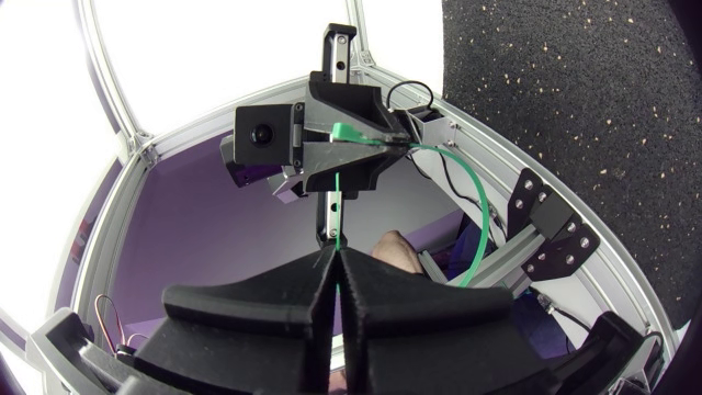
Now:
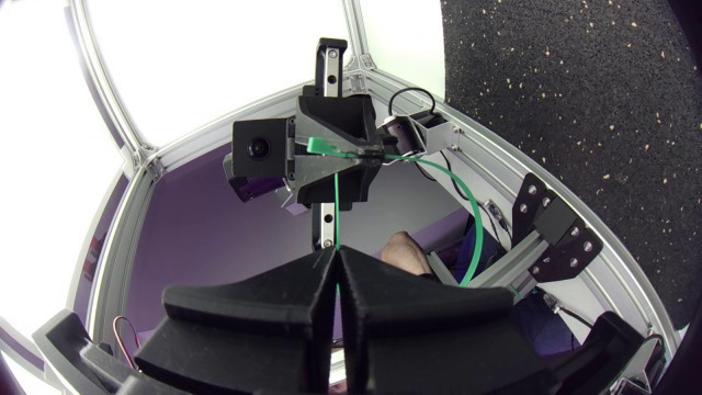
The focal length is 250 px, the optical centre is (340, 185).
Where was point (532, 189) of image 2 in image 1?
[528, 184]
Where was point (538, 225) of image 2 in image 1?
[534, 219]
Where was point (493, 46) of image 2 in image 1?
[491, 42]
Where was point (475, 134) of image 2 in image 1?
[472, 129]
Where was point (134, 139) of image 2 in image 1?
[130, 126]
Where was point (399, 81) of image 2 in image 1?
[397, 78]
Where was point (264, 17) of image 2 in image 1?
[267, 9]
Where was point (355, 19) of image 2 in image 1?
[357, 17]
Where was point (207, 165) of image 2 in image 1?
[202, 154]
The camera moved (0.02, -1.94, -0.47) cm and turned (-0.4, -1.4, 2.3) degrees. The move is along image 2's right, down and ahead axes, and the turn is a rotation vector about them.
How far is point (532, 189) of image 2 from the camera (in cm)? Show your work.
Same point in image 1: (528, 184)
Lens distortion: too large to triangulate
Depth ≈ 27.0 cm
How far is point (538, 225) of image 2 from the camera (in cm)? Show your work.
Same point in image 1: (534, 219)
Lens distortion: too large to triangulate
Depth ≈ 23.0 cm
